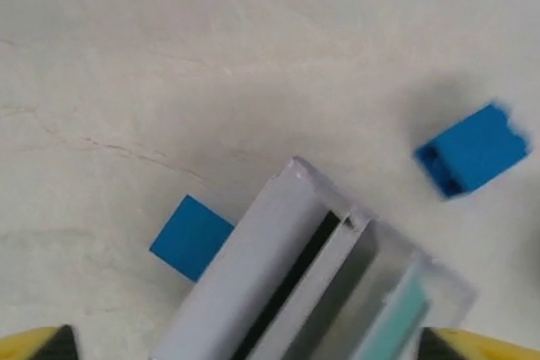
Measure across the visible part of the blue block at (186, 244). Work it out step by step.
Physical span ≈ 3.1 cm
Endpoints: (171, 267), (210, 210)
Apparent span = sqrt((210 - 171)^2 + (267 - 210)^2) = 69 px
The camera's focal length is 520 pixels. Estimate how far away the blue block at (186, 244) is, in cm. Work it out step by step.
Depth = focal length * physical span / apparent span = 520 * 3.1 / 69 = 23.4 cm
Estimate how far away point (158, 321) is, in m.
0.26
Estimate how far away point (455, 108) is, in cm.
28.6
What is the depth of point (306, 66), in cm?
29.0
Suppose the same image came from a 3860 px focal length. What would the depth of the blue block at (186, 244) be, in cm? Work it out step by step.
Depth = focal length * physical span / apparent span = 3860 * 3.1 / 69 = 173.4 cm
